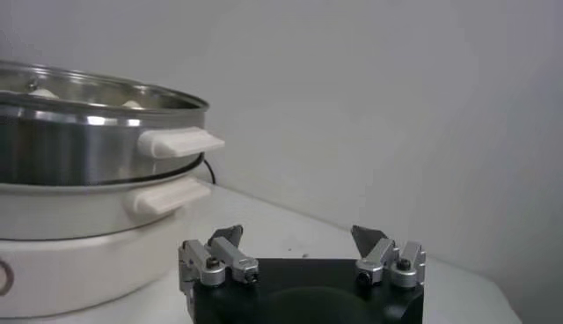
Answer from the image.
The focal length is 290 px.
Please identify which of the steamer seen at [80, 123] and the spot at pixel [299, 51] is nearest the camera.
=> The steamer seen at [80, 123].
